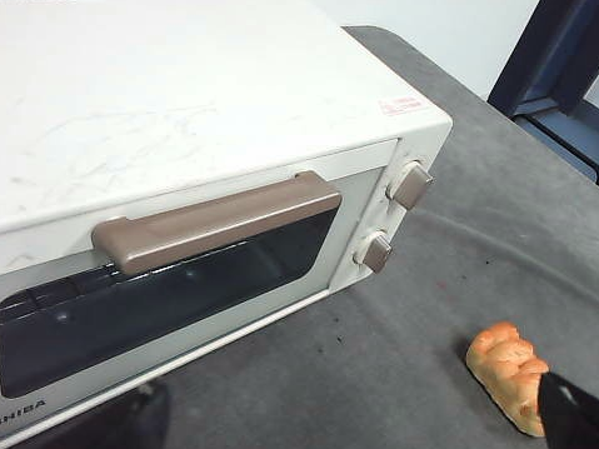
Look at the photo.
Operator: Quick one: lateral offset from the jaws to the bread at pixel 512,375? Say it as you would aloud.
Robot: right: fourteen centimetres
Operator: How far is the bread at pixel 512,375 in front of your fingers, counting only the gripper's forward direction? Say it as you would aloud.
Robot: thirty-three centimetres
